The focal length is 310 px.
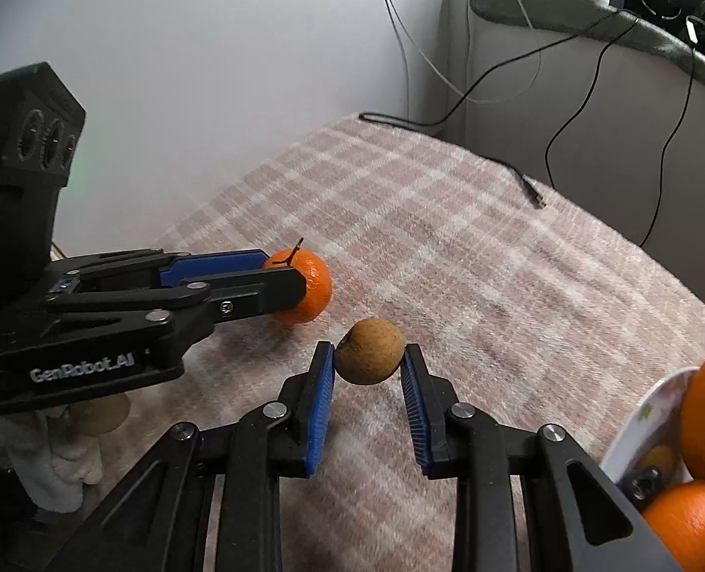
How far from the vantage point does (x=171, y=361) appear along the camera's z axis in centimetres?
7.2

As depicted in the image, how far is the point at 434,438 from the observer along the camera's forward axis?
7.2 centimetres

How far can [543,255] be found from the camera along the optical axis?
0.182 meters

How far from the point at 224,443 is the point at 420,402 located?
0.057 m

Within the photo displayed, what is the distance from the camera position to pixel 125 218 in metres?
0.232

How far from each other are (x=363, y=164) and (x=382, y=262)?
116 mm

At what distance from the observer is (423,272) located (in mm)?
187

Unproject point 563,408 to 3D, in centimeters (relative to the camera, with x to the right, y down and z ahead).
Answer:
(11.0, 6.6, 12.5)

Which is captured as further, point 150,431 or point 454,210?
point 454,210

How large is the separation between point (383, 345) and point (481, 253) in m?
0.115

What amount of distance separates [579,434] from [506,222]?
153mm

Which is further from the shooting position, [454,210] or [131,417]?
[454,210]

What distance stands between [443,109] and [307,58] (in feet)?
1.075

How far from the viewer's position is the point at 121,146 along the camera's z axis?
193 mm

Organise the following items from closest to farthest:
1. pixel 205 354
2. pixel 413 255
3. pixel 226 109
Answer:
pixel 205 354, pixel 413 255, pixel 226 109

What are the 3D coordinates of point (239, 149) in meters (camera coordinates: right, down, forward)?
(-0.120, -0.142, 0.285)

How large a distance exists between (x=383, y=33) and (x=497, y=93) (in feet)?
0.716

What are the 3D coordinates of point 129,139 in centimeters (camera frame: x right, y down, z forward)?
(-19.9, -12.6, 19.5)

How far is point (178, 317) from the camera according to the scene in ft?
0.275

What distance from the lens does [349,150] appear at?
0.279 meters

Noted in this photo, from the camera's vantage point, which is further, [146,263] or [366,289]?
[366,289]

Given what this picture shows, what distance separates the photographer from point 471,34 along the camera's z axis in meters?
0.345

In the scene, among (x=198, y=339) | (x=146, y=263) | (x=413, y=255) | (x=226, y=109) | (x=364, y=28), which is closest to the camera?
(x=198, y=339)
